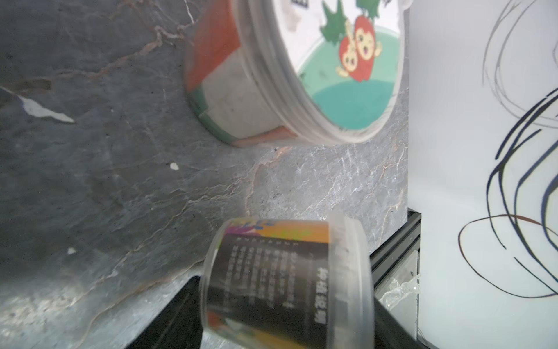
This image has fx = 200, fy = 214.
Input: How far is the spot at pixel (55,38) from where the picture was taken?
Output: 0.084 metres
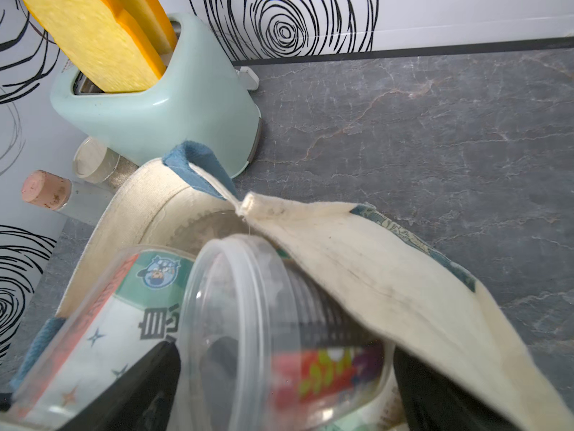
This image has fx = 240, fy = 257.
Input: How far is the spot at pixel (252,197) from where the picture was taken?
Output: 0.100 metres
